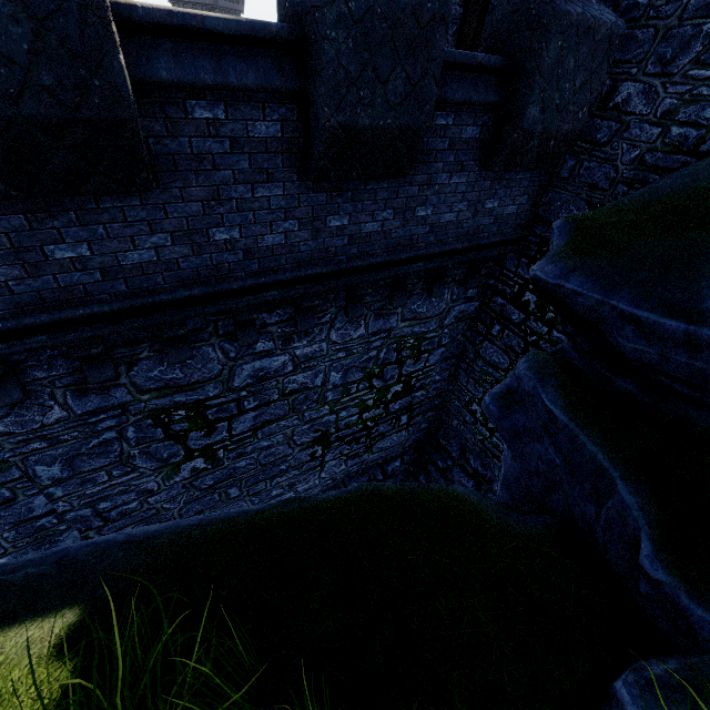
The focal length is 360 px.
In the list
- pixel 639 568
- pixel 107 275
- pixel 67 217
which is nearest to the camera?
pixel 639 568

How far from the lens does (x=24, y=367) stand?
442 cm

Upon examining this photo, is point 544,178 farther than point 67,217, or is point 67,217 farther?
point 544,178

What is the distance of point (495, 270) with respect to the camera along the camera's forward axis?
319 inches

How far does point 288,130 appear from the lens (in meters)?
3.84

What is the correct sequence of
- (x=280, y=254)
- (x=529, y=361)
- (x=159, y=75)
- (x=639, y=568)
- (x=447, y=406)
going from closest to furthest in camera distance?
(x=639, y=568), (x=159, y=75), (x=529, y=361), (x=280, y=254), (x=447, y=406)

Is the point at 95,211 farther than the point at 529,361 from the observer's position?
No

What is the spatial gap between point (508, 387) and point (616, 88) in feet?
16.5

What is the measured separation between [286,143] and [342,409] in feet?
19.5

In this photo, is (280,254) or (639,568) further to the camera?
(280,254)

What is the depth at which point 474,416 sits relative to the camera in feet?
32.8

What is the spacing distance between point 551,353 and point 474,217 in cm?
293

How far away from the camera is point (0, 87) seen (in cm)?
234

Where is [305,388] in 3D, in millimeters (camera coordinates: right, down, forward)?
(-1029, 706, 7402)

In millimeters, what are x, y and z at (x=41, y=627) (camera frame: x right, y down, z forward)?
(-1866, 1621, 2113)

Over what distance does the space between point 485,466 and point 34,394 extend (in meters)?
9.97

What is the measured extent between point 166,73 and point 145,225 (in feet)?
4.52

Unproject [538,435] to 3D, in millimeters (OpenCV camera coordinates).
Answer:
(1785, 782, 3451)

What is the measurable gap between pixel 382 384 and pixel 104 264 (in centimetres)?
626

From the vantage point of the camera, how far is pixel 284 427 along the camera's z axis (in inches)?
309

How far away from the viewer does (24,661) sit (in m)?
1.94

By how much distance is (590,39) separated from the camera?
14.6 ft

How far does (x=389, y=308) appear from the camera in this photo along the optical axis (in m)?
7.21
